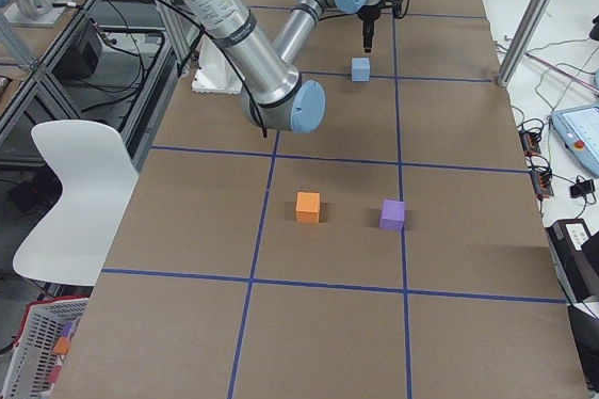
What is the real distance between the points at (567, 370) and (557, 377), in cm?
2.8
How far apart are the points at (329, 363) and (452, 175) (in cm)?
64.6
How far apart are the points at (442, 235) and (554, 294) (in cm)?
30.4
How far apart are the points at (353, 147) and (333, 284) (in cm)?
45.4
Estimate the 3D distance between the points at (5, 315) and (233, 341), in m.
1.378
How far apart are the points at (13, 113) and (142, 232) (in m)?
0.813
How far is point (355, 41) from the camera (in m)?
1.573
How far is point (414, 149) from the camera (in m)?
1.264
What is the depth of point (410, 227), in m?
1.108
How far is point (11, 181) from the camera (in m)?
2.051
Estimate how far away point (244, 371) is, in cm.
89.9
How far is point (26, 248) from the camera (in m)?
1.478
